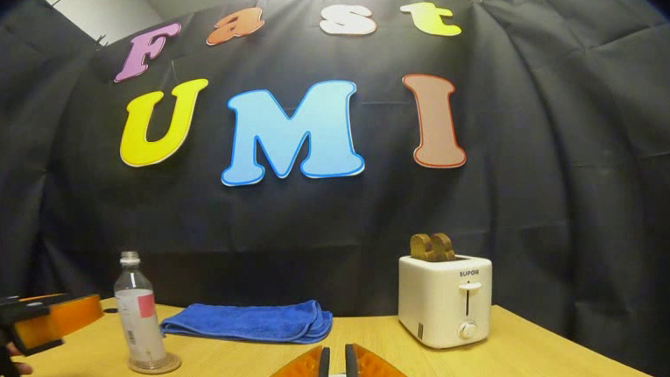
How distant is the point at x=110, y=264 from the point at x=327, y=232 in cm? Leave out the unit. 63.1
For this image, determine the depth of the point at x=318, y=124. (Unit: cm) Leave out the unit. 67.8
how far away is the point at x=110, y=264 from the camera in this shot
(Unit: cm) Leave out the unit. 56.9
